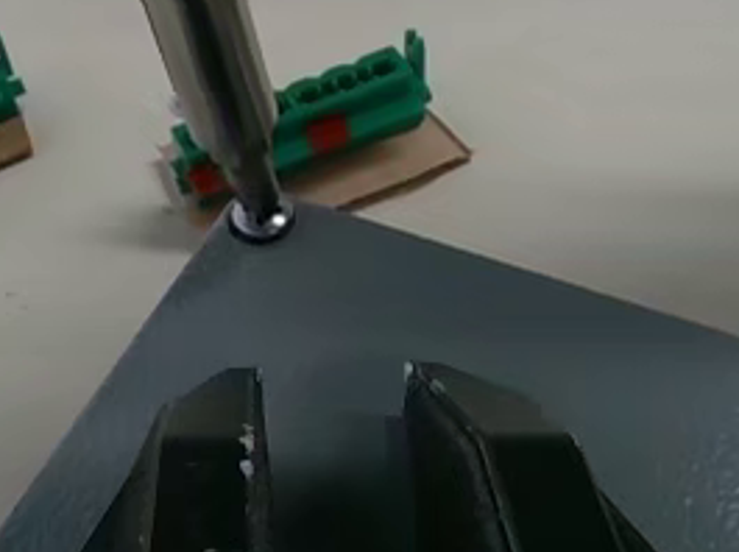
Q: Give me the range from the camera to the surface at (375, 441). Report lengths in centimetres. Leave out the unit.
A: 10.6
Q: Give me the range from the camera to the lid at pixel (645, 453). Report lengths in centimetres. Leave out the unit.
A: 10.6
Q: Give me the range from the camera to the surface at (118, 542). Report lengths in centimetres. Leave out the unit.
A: 7.4
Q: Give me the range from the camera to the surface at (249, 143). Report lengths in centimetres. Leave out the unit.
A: 11.2
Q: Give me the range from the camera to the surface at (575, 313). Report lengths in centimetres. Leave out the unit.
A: 11.7
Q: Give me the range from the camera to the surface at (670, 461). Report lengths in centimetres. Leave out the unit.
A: 10.5
